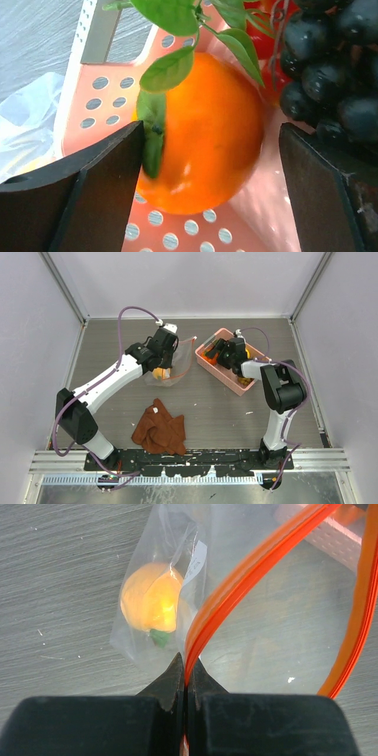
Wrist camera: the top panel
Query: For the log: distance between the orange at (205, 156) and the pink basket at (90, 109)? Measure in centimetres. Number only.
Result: 7.4
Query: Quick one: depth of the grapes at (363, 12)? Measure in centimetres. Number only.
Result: 8.8
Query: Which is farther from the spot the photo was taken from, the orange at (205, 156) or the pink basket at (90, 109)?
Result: pink basket
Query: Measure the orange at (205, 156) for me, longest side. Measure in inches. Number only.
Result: 2.9
